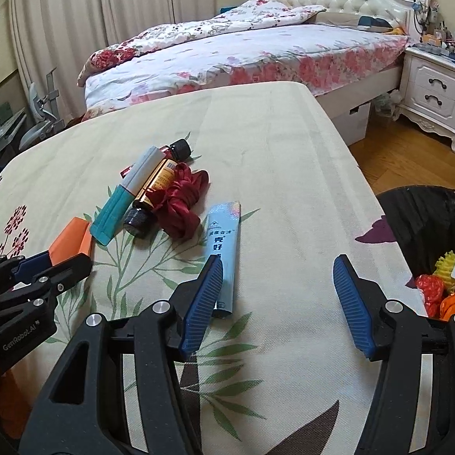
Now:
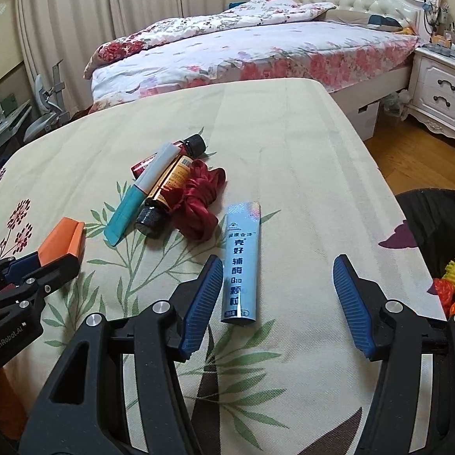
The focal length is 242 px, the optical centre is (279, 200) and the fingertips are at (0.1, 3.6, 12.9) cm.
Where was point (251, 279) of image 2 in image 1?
[229, 274]
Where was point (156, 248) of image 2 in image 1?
[143, 247]
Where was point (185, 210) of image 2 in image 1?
[167, 210]
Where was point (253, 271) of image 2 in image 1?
[231, 267]
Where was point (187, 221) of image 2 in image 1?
[169, 220]
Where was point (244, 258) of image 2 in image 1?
[222, 254]
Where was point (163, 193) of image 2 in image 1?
[147, 194]
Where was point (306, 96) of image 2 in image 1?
[290, 99]
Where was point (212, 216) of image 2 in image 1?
[193, 216]
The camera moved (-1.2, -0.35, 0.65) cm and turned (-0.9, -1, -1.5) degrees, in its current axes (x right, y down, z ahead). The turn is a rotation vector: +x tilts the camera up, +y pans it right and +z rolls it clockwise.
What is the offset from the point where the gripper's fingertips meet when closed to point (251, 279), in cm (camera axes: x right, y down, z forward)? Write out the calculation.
In image 1: (229, 274)
Lens distortion: too large to triangulate
Estimated depth ≈ 12.3 cm
Right of the camera ≈ -1.5 cm
Down from the camera ≈ 4.2 cm
Offset = (right, down, depth) − fingertips = (-1.5, 4.2, 12.3) − (0.1, 3.6, 12.9) = (-1.6, 0.6, -0.6) cm
Between the fingers? yes
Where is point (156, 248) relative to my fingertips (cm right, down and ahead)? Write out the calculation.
In image 1: (143, 247)
Lens distortion: too large to triangulate
Estimated depth ≈ 14.9 cm
Right of the camera ≈ -8.5 cm
Down from the camera ≈ 3.3 cm
Offset = (right, down, depth) − fingertips = (-8.5, 3.3, 14.9) − (0.1, 3.6, 12.9) = (-8.6, -0.3, 2.0) cm
Between the fingers? no
